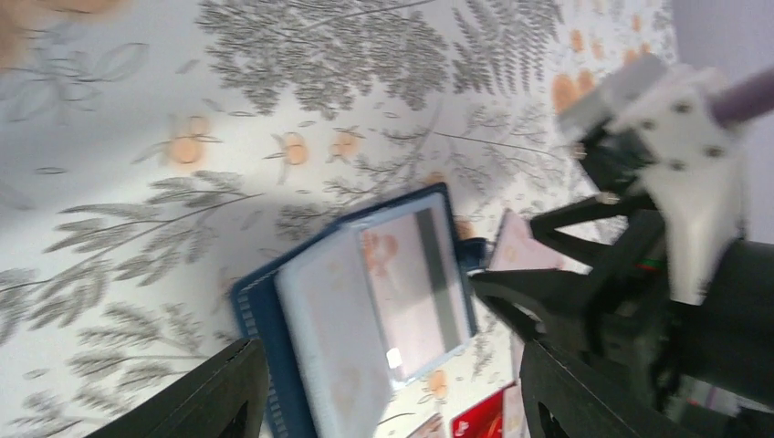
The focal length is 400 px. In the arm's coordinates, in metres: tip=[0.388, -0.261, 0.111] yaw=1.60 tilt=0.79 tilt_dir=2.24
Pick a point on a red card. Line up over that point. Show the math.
Red card: at (468, 422)
Where the gripper would land: (280, 310)
Error right in the image: about 0.143 m
Error up in the image: about -0.103 m
Image right, in the arm's axes = (cos(yaw), sin(yaw)) = (cos(1.60), sin(1.60)) = (-0.029, 1.000)
Image up, in the arm's axes = (-sin(yaw), cos(yaw)) = (-1.000, -0.029)
Move = error right * image right + error up * image up = 0.143 * (-0.029, 1.000) + (-0.103) * (-1.000, -0.029) = (0.099, 0.146) m
Goal = tip + move = (0.388, -0.261) + (0.099, 0.146) = (0.487, -0.115) m
Distance to move = sqrt(0.099^2 + 0.146^2) = 0.176 m
Lined up to begin with (within 0.02 m)? 0.176 >= 0.02, so no
